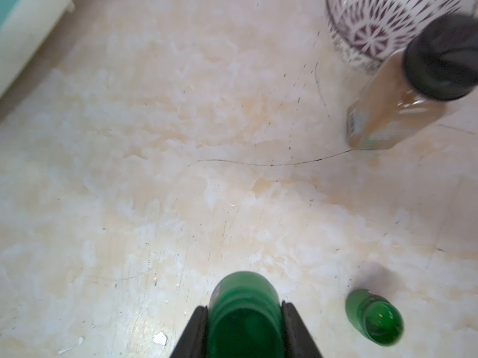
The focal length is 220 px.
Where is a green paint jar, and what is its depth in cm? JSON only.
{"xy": [246, 350], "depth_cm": 7.6}
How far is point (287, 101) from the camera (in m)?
0.23
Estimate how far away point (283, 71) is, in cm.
24.0
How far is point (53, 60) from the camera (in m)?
0.26
